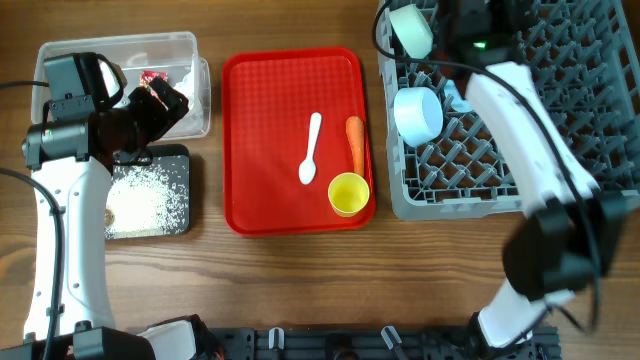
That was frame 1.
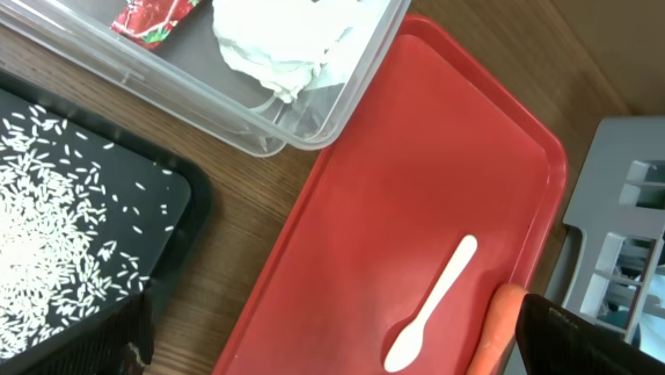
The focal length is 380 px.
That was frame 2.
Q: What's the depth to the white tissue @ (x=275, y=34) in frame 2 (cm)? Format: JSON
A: {"result_cm": 24.3}
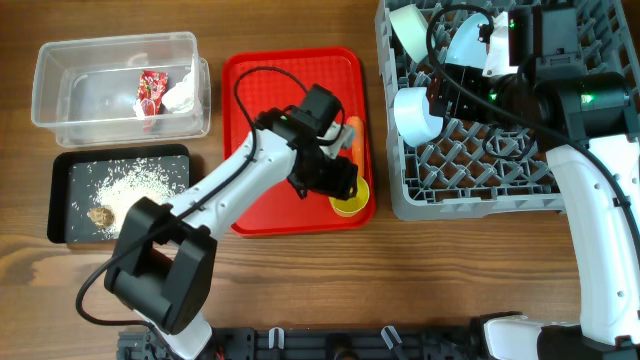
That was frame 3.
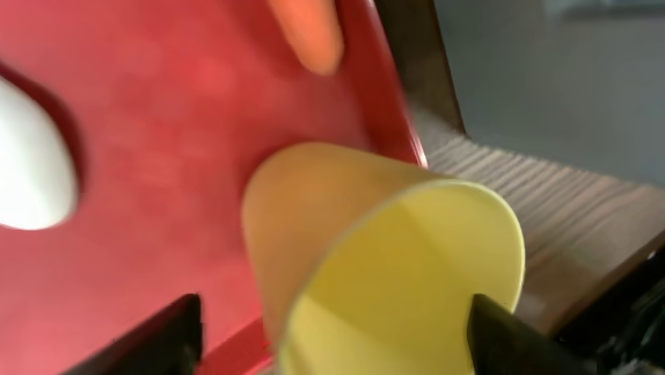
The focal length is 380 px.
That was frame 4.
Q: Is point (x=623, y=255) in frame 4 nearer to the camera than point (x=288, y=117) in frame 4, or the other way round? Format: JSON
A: {"result": "point (x=288, y=117) in frame 4"}
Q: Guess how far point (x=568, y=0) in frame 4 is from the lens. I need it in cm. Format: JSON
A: {"result_cm": 11.6}
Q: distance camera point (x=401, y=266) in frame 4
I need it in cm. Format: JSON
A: {"result_cm": 13.6}
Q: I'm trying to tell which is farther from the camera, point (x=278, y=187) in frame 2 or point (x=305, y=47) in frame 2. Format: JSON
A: {"result": "point (x=278, y=187) in frame 2"}
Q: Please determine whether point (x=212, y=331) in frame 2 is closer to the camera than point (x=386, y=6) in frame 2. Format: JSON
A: {"result": false}
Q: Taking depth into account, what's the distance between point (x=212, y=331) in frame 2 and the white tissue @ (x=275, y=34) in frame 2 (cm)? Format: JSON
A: {"result_cm": 22.1}
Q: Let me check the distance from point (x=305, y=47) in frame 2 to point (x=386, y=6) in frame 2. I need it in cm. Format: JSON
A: {"result_cm": 5.8}
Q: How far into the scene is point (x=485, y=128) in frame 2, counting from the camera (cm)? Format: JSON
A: {"result_cm": 39.6}
